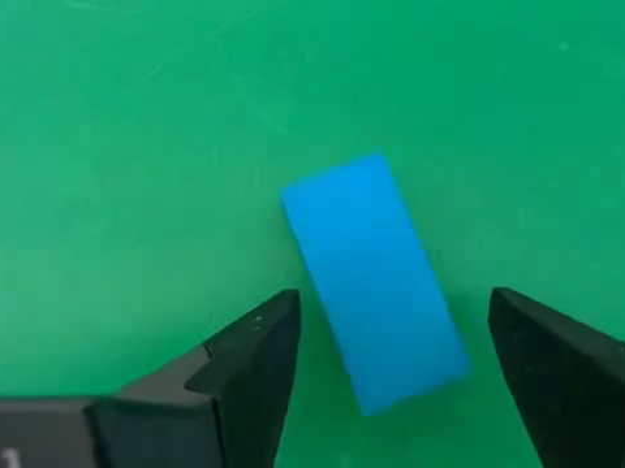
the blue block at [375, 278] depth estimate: 4.0 in
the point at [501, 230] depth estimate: 4.7 in
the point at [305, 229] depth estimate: 4.1 in
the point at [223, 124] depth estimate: 5.0 in
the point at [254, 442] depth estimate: 2.9 in
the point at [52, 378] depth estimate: 4.6 in
